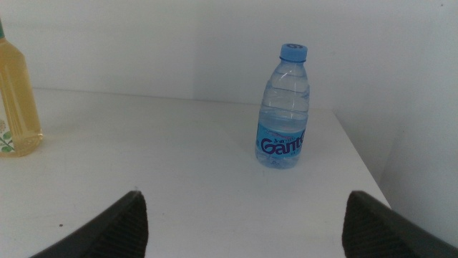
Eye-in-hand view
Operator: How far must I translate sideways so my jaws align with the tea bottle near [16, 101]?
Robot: 26.6 centimeters left
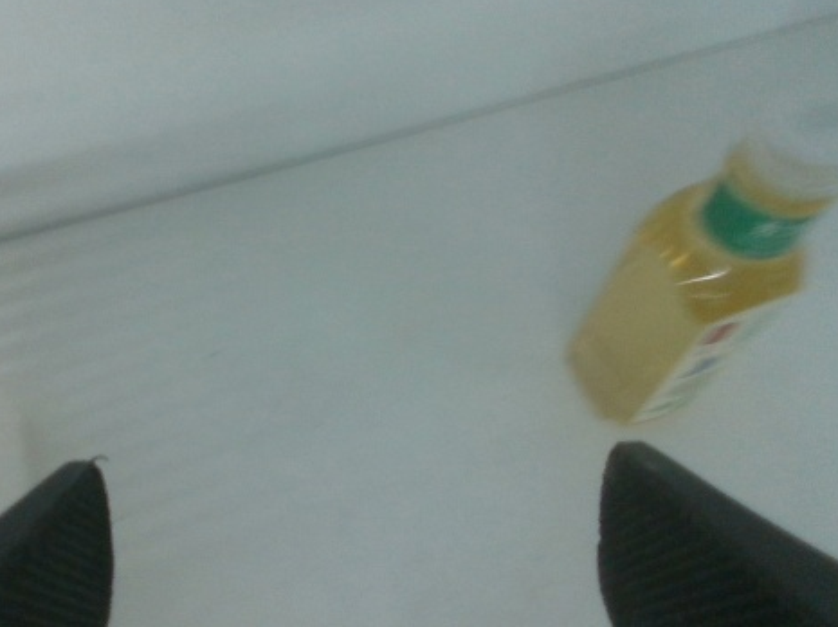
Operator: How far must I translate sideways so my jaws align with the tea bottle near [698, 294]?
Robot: 14.9 centimeters right
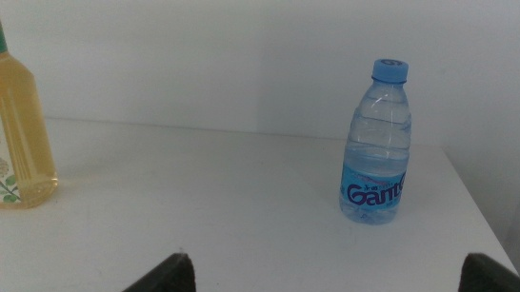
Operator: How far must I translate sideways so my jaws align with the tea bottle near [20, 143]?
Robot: 26.8 centimeters left
